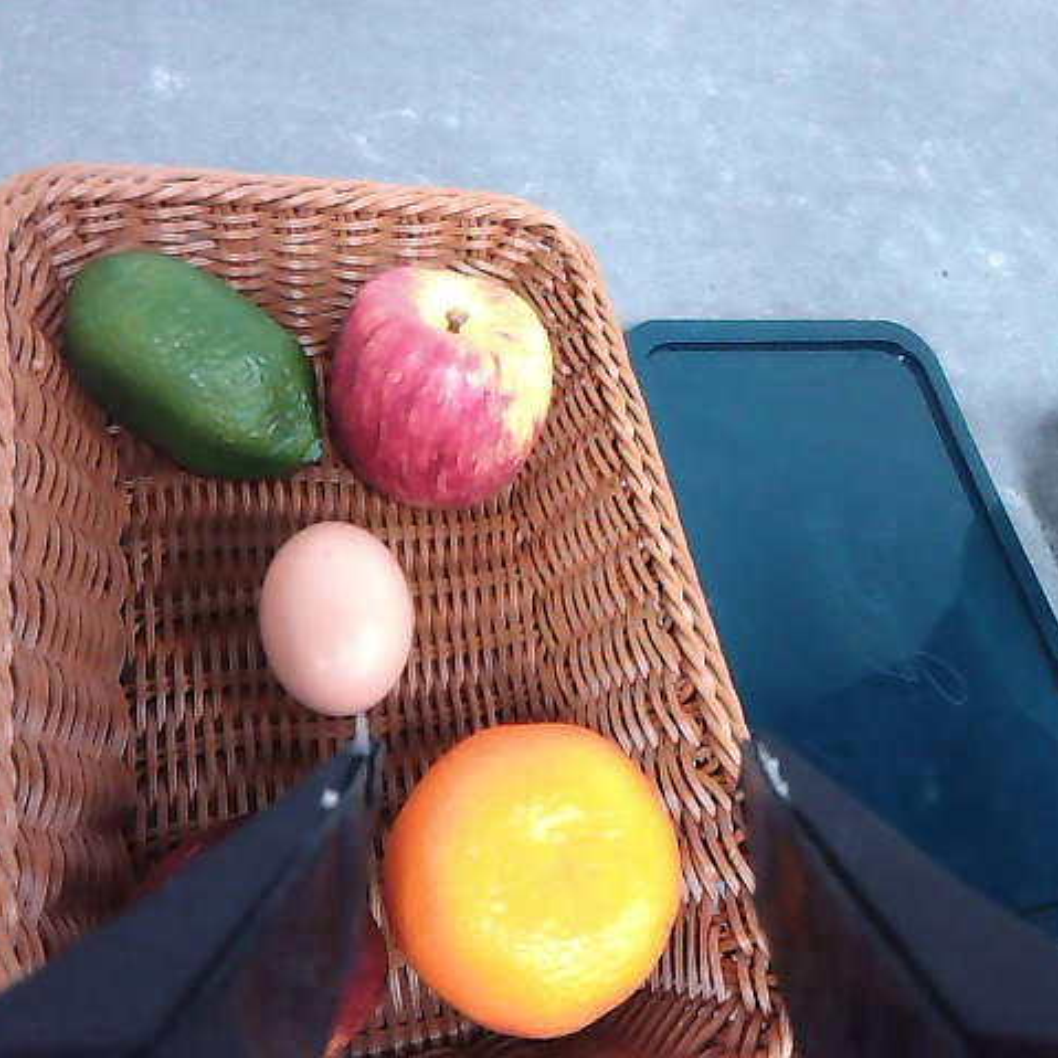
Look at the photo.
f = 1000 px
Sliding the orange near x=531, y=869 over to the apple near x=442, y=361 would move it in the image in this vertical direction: up.
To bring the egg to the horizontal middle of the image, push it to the right.
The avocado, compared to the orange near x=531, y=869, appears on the left side in the image.
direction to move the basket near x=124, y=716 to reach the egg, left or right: right
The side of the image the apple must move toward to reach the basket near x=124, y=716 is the left.
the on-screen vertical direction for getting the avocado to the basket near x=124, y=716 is down
